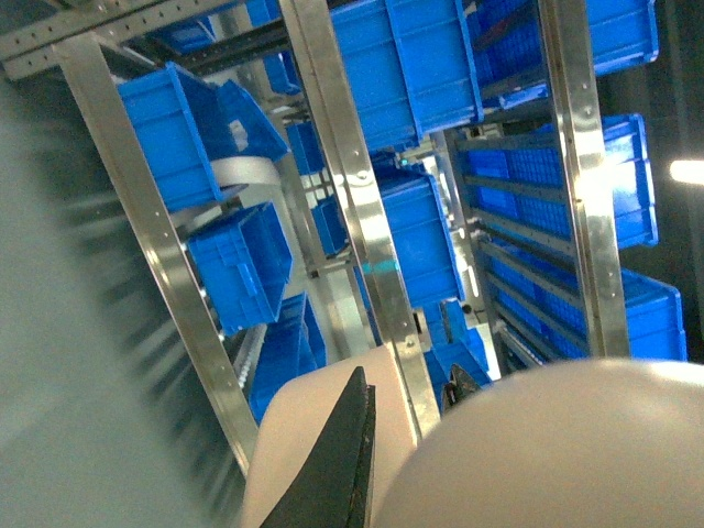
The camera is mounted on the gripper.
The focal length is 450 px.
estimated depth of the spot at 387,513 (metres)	0.06
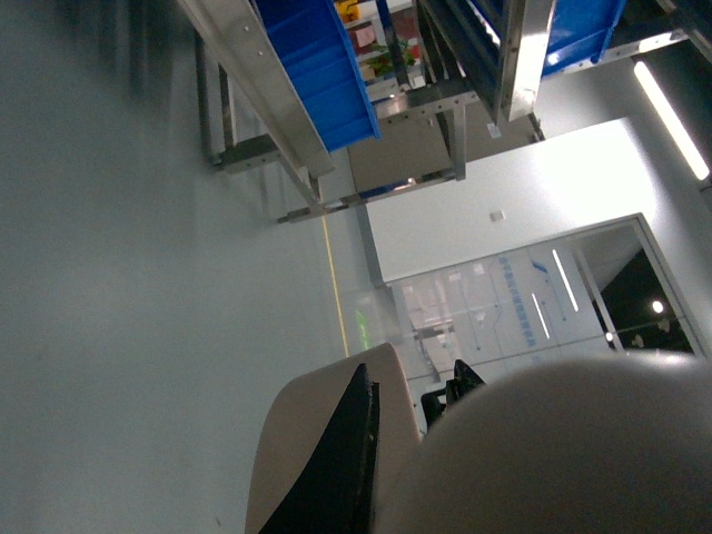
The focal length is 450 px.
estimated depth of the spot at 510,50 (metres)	0.94
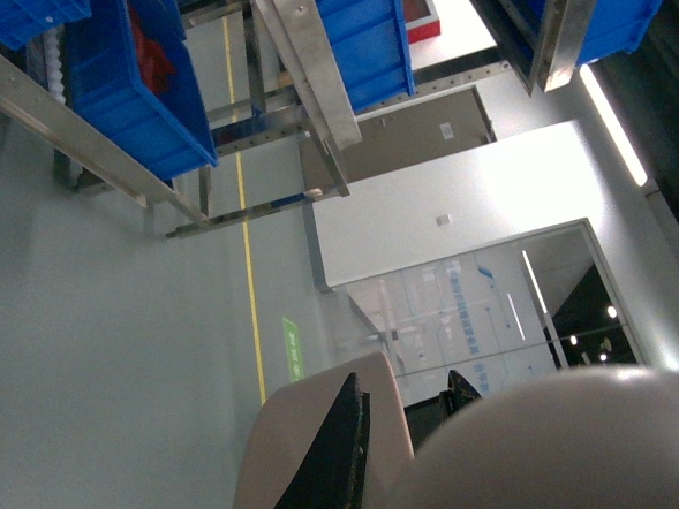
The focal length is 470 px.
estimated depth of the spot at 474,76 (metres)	1.25
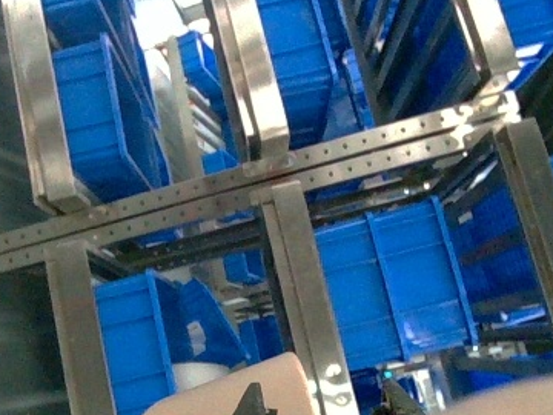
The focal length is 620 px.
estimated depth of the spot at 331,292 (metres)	1.43
